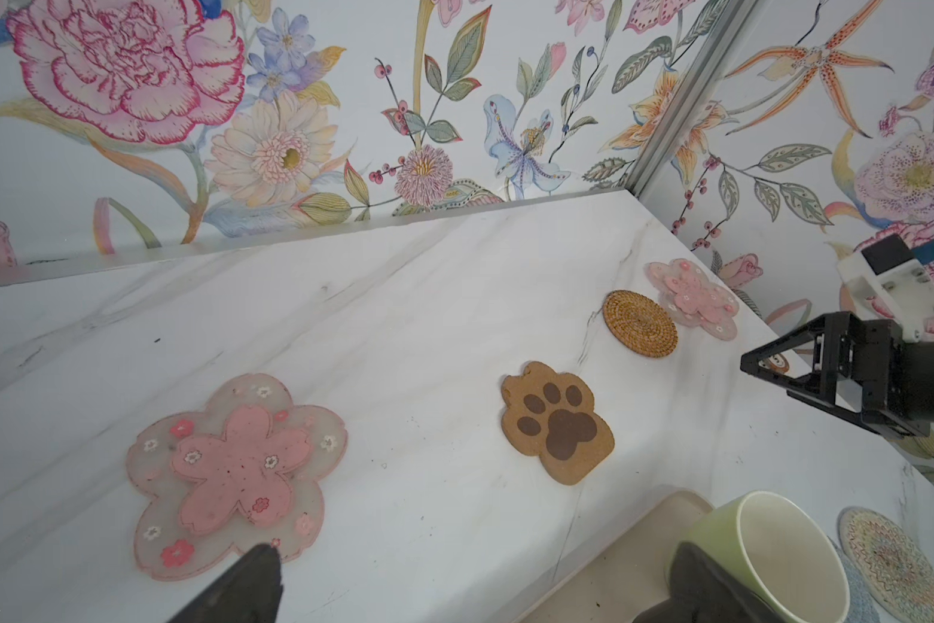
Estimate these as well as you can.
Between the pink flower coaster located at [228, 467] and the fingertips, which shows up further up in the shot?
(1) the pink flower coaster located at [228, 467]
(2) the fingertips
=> 1
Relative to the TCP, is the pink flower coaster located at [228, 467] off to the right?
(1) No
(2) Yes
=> 1
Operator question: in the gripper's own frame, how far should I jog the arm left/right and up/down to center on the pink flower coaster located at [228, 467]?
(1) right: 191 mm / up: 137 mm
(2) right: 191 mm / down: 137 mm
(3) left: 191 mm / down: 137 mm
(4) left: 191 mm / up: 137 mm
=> 3
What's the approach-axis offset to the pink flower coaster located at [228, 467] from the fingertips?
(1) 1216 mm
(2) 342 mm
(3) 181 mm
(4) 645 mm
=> 3
